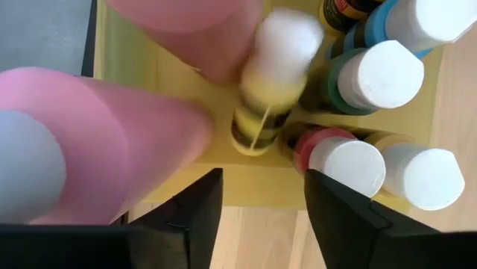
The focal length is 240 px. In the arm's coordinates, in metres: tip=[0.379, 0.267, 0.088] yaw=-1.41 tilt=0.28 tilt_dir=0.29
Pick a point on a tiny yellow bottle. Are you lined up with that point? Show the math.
Tiny yellow bottle: at (268, 94)
Going straight down, the gripper lands at: (257, 152)
Offset right in the image: about 0.004 m
Offset up in the image: about 0.040 m
Image right, in the arm's axes = (cos(yaw), sin(yaw)) = (cos(-1.41), sin(-1.41)) = (0.160, -0.987)
Image up, in the arm's axes = (-sin(yaw), cos(yaw)) = (0.987, 0.160)
Move = offset right * image right + offset up * image up = 0.004 * (0.160, -0.987) + 0.040 * (0.987, 0.160) = (0.040, 0.002) m
Goal = tip + move = (0.379, 0.267) + (0.040, 0.002) = (0.419, 0.269) m
Length of the move = sqrt(0.040^2 + 0.002^2) = 0.040 m
Lined up (within 0.02 m)? 0.040 >= 0.02, so no
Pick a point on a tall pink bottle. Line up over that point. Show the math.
Tall pink bottle: at (98, 152)
Going straight down, the gripper lands at: (257, 152)
Offset right in the image: about -0.044 m
Offset up in the image: about 0.018 m
Image right, in the arm's axes = (cos(yaw), sin(yaw)) = (cos(-1.41), sin(-1.41)) = (0.160, -0.987)
Image up, in the arm's axes = (-sin(yaw), cos(yaw)) = (0.987, 0.160)
Move = offset right * image right + offset up * image up = -0.044 * (0.160, -0.987) + 0.018 * (0.987, 0.160) = (0.011, 0.046) m
Goal = tip + move = (0.379, 0.267) + (0.011, 0.046) = (0.390, 0.313) m
Length of the move = sqrt(0.011^2 + 0.046^2) = 0.047 m
Lined up to begin with (within 0.02 m)? 0.047 >= 0.02, so no
